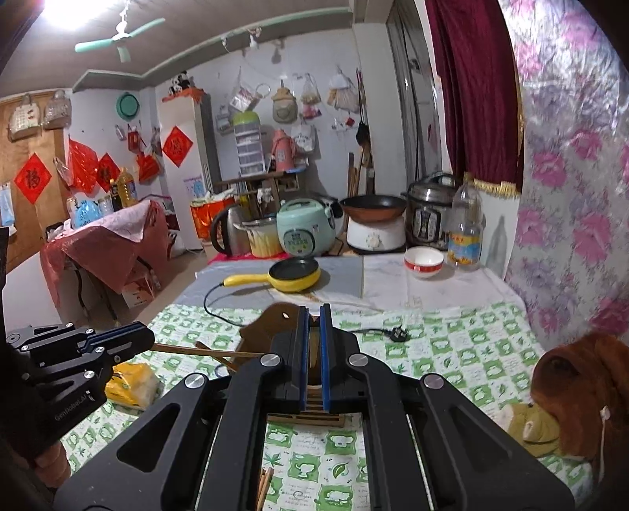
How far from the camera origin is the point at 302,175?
7.113 feet

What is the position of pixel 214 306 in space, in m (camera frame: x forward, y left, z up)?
(0.633, 0.285, -0.154)

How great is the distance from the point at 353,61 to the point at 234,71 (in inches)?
49.15

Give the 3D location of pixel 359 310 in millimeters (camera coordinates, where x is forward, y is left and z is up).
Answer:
(561, -107, -142)

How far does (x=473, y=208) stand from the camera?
1.967 feet

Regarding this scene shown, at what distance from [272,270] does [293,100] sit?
201.3 cm

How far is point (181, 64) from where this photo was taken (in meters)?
1.776

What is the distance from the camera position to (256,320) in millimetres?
300

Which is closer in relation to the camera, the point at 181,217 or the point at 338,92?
the point at 338,92

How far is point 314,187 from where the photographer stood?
7.853ft

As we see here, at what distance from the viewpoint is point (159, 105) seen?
1.837 m

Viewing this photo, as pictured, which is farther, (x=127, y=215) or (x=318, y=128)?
(x=318, y=128)

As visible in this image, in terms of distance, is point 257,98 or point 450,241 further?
point 257,98

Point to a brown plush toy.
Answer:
[570,385]

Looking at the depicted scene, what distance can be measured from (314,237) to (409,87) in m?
1.608

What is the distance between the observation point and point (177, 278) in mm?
1963

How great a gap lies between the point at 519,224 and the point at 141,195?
10.862 ft

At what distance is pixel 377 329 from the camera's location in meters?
0.480

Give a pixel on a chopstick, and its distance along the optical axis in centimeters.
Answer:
(205, 351), 21.7 centimeters
